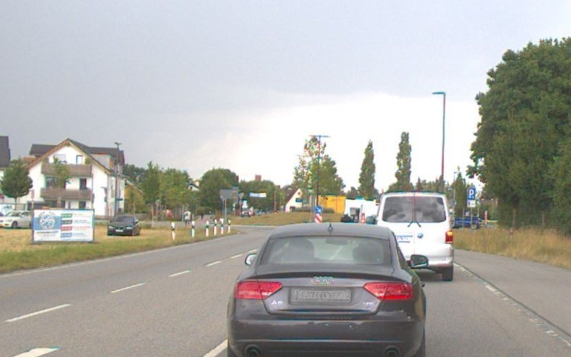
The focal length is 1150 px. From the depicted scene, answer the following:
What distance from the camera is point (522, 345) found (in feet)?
43.4

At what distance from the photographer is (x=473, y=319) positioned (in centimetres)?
1667

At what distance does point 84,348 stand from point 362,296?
4.82 metres

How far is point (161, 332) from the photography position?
1522cm

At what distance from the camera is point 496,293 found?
22125mm

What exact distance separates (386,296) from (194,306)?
9.88 m

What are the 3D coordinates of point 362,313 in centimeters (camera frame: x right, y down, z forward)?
(65, 109, 971)

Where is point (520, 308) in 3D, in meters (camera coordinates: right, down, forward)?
(3.82, 2.02, 18.46)

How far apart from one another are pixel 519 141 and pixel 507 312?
4764 centimetres

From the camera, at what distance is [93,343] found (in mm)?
13888

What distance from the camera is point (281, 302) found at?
32.2 ft

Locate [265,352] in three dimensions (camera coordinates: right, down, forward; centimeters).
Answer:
(-17, 140, 980)

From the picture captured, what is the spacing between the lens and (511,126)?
228 feet

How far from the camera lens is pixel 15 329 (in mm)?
15812

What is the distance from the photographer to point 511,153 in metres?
69.4

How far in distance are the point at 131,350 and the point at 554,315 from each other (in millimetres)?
7140
